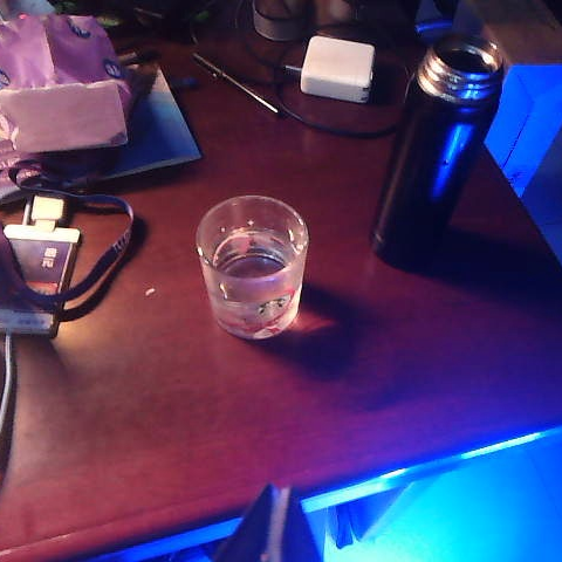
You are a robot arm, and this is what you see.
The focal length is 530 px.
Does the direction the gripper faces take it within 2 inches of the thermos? No
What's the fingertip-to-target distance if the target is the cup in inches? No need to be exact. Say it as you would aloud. Fourteen inches
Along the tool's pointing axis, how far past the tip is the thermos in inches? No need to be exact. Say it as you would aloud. Twelve inches
